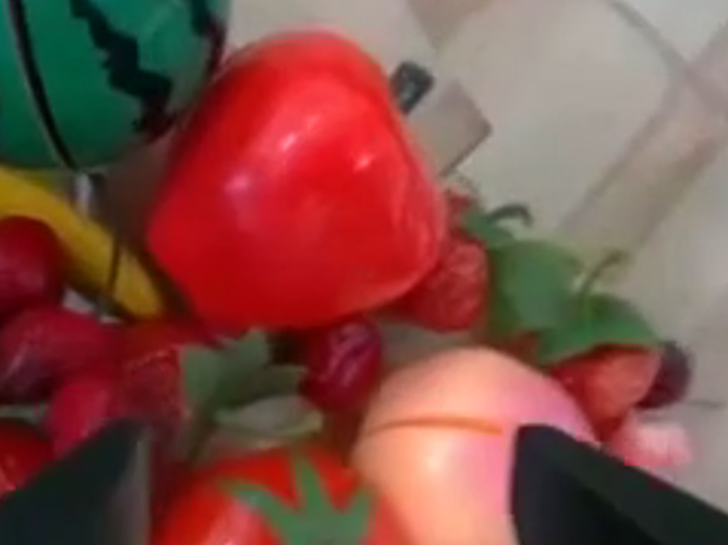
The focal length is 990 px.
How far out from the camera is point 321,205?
0.179m

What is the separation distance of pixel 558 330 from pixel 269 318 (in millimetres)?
80

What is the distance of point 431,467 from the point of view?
205 millimetres

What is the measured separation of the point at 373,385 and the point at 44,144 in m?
0.093

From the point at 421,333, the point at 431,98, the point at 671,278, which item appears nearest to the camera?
the point at 421,333

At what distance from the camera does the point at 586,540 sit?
0.292ft

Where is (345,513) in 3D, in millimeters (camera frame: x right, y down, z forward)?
(-4, 46, 189)

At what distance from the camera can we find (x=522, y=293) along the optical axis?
23.1 cm

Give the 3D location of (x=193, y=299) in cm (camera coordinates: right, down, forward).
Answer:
(-3.3, 0.5, 18.6)

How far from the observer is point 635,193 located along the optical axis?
291mm

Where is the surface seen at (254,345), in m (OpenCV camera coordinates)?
(-0.022, 0.014, 0.192)

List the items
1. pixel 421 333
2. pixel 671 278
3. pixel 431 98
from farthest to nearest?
pixel 671 278, pixel 431 98, pixel 421 333

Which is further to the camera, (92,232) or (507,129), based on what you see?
(507,129)

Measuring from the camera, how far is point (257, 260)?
180 millimetres

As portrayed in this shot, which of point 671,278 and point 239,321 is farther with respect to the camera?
point 671,278

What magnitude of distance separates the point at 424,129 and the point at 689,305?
101 millimetres

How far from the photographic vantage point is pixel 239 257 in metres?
0.180

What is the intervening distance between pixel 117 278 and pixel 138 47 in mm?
51

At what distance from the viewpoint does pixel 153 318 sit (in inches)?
7.51

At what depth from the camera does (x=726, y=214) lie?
309 millimetres

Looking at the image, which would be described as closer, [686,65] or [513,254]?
[513,254]

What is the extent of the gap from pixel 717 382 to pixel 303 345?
0.151 m

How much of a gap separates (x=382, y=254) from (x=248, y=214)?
2.8 centimetres
